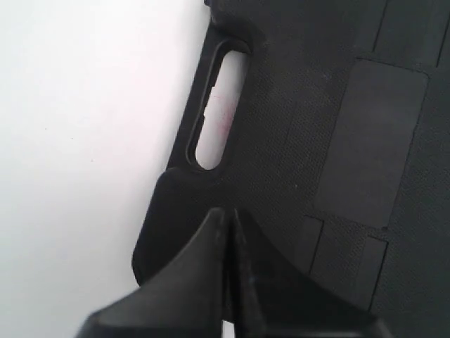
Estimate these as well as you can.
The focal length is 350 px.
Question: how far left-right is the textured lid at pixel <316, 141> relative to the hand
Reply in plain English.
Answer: Looks like 5.8 cm right.

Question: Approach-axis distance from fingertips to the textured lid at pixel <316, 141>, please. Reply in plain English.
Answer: 10.9 cm from the fingertips.

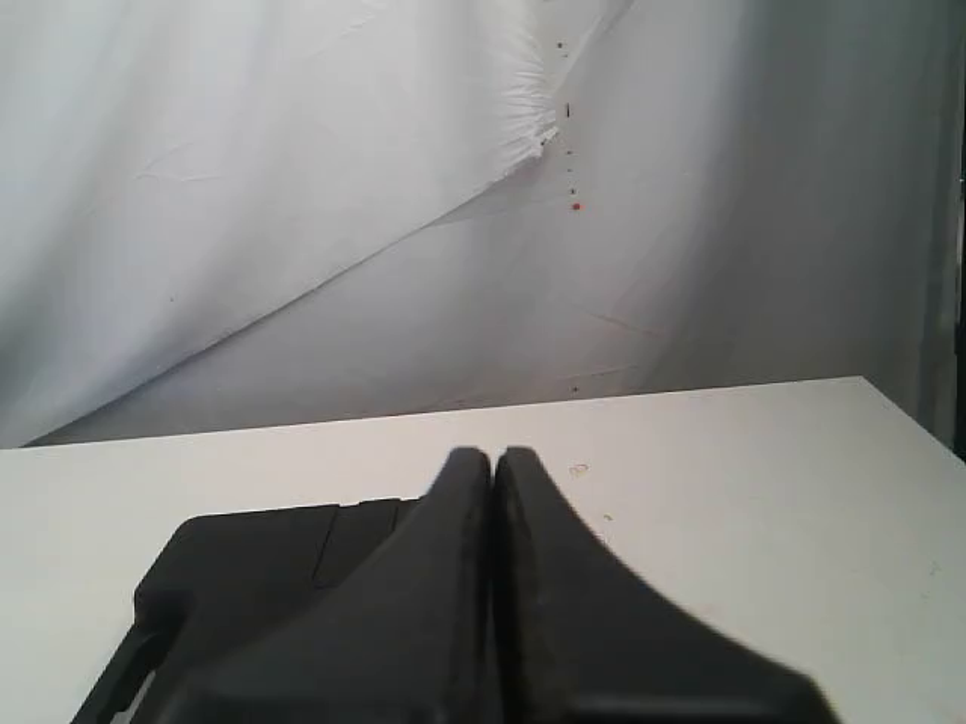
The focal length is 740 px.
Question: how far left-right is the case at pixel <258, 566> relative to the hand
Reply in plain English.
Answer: Looks like 12.5 cm left.

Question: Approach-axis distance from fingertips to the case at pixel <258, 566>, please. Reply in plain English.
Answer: 25.3 cm from the fingertips.

